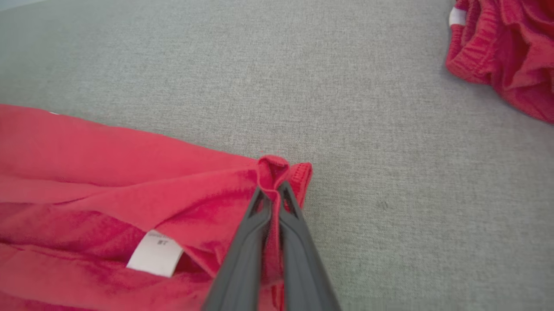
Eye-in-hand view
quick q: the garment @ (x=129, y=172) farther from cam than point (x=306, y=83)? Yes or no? no
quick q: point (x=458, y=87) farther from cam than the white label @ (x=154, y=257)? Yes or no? yes
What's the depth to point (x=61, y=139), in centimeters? roughly 14.8 cm
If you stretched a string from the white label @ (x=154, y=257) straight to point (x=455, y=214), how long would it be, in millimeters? roughly 170 mm
